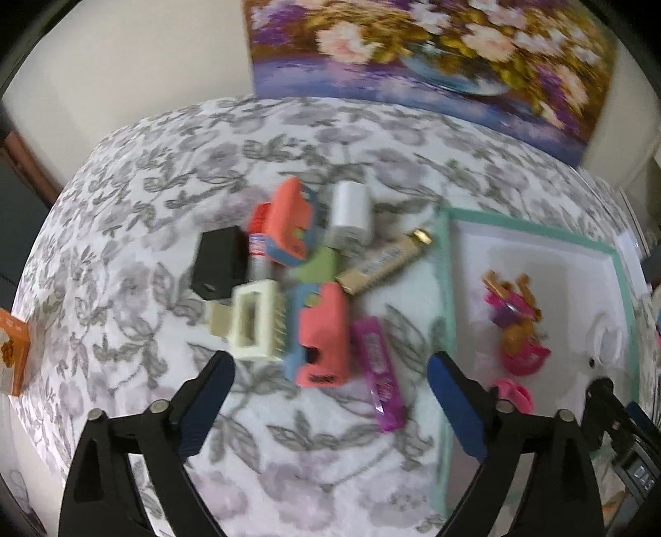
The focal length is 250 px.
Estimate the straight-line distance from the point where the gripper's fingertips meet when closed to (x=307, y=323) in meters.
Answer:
0.038

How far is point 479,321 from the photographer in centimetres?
17.4

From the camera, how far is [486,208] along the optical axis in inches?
8.59

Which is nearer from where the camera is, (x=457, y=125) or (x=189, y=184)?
(x=189, y=184)

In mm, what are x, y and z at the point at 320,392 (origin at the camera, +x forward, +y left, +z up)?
(165, 6, -75)

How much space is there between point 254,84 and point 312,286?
37.1 centimetres

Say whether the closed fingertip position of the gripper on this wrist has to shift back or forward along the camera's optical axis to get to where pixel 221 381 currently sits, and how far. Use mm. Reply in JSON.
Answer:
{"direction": "back", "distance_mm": 38}

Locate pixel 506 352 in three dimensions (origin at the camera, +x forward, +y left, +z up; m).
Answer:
(0.144, -0.126, -0.049)

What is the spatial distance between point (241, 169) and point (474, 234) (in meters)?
0.254

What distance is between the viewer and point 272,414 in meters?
0.159

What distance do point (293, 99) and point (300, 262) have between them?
304 mm

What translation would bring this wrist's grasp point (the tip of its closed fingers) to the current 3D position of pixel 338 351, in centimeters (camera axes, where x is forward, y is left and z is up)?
(2.5, -0.6, -0.7)

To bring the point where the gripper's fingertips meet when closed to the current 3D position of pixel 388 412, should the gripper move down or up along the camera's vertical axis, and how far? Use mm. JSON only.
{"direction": "down", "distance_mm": 49}

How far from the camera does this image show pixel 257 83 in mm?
306

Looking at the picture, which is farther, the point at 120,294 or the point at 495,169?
the point at 495,169

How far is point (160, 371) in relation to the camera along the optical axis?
0.171 m

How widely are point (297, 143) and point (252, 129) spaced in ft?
0.269

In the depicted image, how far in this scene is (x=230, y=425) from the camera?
15.5cm

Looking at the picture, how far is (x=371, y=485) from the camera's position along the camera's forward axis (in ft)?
0.444

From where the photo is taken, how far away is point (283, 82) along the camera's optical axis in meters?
0.302

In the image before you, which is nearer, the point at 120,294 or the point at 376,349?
the point at 376,349

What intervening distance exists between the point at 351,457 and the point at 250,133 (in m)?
0.370

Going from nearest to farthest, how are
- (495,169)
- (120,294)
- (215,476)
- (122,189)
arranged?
(215,476) → (120,294) → (495,169) → (122,189)

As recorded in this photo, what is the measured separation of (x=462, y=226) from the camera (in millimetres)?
197

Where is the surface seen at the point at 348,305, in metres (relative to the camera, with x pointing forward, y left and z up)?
(0.188, -0.014, -0.016)

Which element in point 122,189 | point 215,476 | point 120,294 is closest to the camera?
point 215,476

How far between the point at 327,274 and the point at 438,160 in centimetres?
19.8
